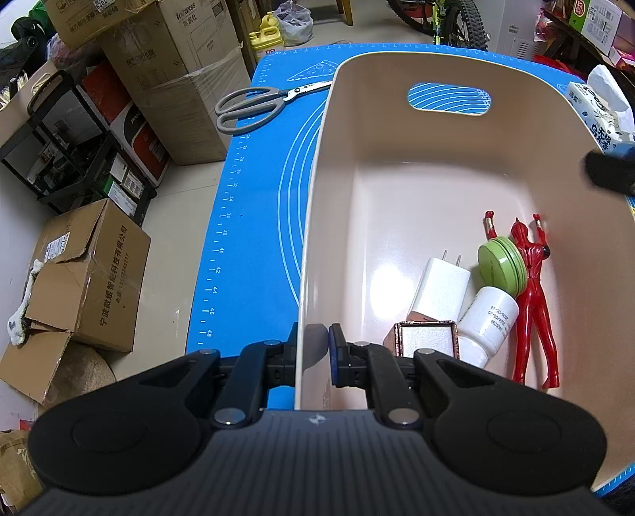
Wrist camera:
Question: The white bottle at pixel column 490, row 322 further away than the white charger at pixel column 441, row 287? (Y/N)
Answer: N

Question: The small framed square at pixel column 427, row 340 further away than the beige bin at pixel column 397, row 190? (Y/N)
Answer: N

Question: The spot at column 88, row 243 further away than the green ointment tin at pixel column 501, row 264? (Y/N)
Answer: Y

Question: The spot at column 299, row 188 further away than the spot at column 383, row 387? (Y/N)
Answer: Y

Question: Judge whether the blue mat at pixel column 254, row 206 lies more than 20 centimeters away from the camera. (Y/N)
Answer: Y

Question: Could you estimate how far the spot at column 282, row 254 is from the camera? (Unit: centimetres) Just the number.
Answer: 25.7

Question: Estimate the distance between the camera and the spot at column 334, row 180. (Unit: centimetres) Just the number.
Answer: 18.2

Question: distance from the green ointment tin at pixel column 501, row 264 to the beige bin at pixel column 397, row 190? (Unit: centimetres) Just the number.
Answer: 12.6

